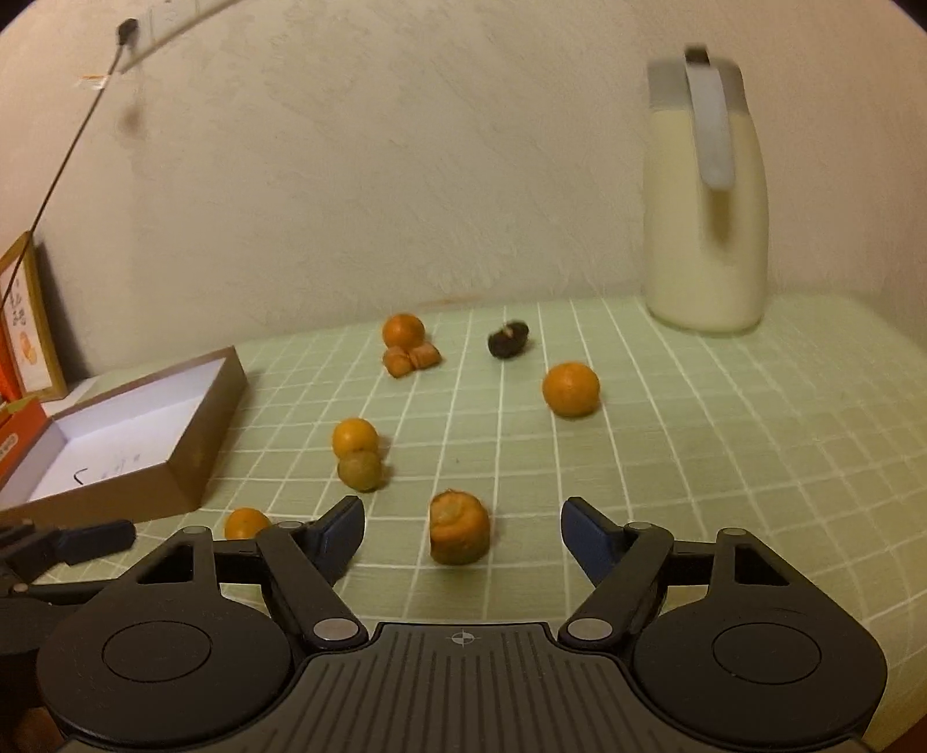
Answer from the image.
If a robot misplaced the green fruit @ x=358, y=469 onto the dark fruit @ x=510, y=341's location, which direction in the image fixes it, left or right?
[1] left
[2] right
1
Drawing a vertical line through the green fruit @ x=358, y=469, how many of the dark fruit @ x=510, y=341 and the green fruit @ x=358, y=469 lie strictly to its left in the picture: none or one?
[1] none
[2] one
1
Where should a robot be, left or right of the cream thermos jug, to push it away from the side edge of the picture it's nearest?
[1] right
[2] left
1
